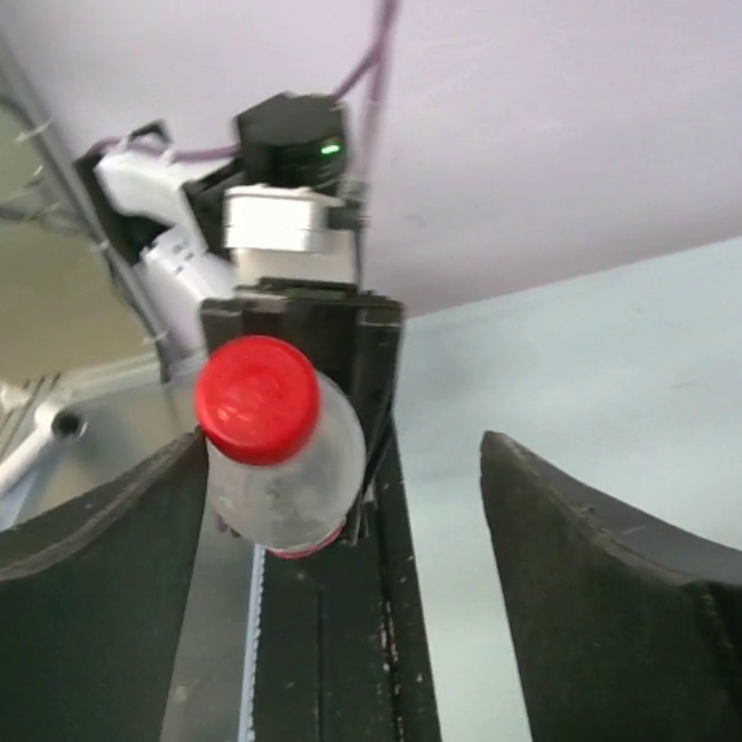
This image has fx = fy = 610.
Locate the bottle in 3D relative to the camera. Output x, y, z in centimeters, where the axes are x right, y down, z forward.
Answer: [-1.7, 1.3, 15.1]
